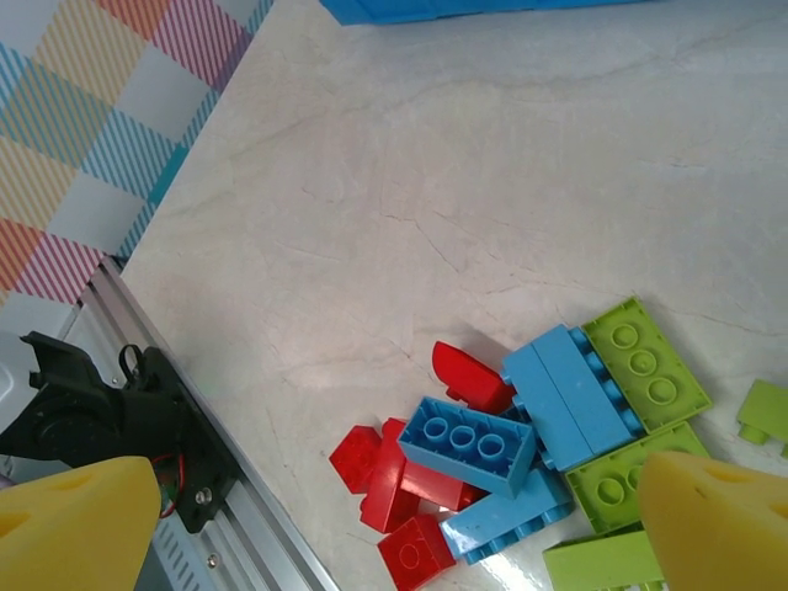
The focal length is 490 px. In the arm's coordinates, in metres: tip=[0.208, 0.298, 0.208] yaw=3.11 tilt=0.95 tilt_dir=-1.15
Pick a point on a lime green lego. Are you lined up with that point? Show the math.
Lime green lego: pixel (658, 384)
Spot straight below the gripper: (594, 478)
Gap right in the image ~ 0.037 m
Gap up in the image ~ 0.044 m
Image right, in the arm's axes = (cos(yaw), sin(yaw)) = (cos(3.11), sin(3.11)) = (-1.000, 0.032)
Image up, in the arm's axes = (-sin(yaw), cos(yaw)) = (-0.032, -1.000)
Move = gap right * image right + gap up * image up = 0.037 * (-1.000, 0.032) + 0.044 * (-0.032, -1.000) = (-0.038, -0.043) m
Target = tip + move = (0.208, 0.298) + (-0.038, -0.043) = (0.170, 0.255) m
Length of the move = sqrt((-0.038)**2 + (-0.043)**2) = 0.057 m
Lined up (within 0.02 m)? 0.057 >= 0.02, so no
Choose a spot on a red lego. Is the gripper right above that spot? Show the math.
Red lego: pixel (474, 384)
Spot straight below the gripper: (594, 478)
Gap right in the image ~ -0.053 m
Gap up in the image ~ 0.050 m
Image right, in the arm's axes = (cos(yaw), sin(yaw)) = (cos(3.11), sin(3.11)) = (-1.000, 0.032)
Image up, in the arm's axes = (-sin(yaw), cos(yaw)) = (-0.032, -1.000)
Move = gap right * image right + gap up * image up = -0.053 * (-1.000, 0.032) + 0.050 * (-0.032, -1.000) = (0.051, -0.052) m
Target = tip + move = (0.208, 0.298) + (0.051, -0.052) = (0.259, 0.246) m
Length of the move = sqrt(0.051**2 + (-0.052)**2) = 0.073 m
Lined up (within 0.02 m)? 0.073 >= 0.02, so no
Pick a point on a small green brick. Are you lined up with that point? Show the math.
Small green brick: pixel (761, 415)
Spot straight below the gripper: (594, 478)
Gap right in the image ~ 0.072 m
Gap up in the image ~ 0.023 m
Image right, in the arm's axes = (cos(yaw), sin(yaw)) = (cos(3.11), sin(3.11)) = (-1.000, 0.032)
Image up, in the arm's axes = (-sin(yaw), cos(yaw)) = (-0.032, -1.000)
Move = gap right * image right + gap up * image up = 0.072 * (-1.000, 0.032) + 0.023 * (-0.032, -1.000) = (-0.073, -0.021) m
Target = tip + move = (0.208, 0.298) + (-0.073, -0.021) = (0.135, 0.277) m
Length of the move = sqrt((-0.073)**2 + (-0.021)**2) = 0.076 m
Lined up (within 0.02 m)? 0.076 >= 0.02, so no
